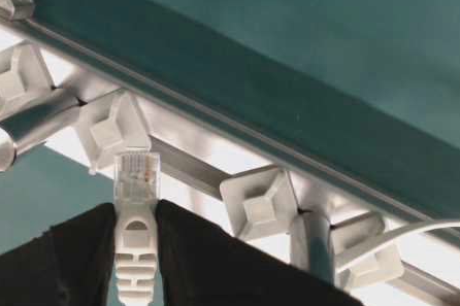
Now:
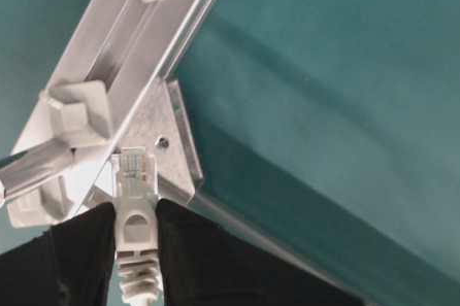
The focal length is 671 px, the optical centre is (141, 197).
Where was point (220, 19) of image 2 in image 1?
out of view
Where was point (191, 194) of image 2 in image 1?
[11, 11]
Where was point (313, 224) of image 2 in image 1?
[158, 38]
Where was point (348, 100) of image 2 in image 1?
out of view
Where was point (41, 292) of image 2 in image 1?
on the gripper
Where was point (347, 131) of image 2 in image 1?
out of view
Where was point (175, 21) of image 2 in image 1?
out of view
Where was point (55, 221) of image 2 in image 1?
out of view
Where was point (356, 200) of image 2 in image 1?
[196, 3]
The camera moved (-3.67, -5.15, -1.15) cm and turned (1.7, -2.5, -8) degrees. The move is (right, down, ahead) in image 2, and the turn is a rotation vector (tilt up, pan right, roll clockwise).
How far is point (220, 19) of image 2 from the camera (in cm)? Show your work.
Match in image 1: out of view, so can't triangulate
Depth by eye ≈ 22.0 cm
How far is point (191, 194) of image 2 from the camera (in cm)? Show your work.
Match in image 1: (11, 11)
Lens distortion: small
With the camera's turn undone = (11, 11) rotated by (-1.7, 2.5, 8) degrees = (67, 19)
Disparity in y = 19 − 194 = -175 px
Pixels from centre = 19 − 197 = -178 px
Depth = (focal length × move down − pixels from centre × move ahead) ÷ disparity = (671 × (-5.15) − (-178) × (-1.15)) ÷ (-175) = (-3455.65 − 204.7) ÷ (-175) = -3660.35 ÷ (-175) = 20.9 cm
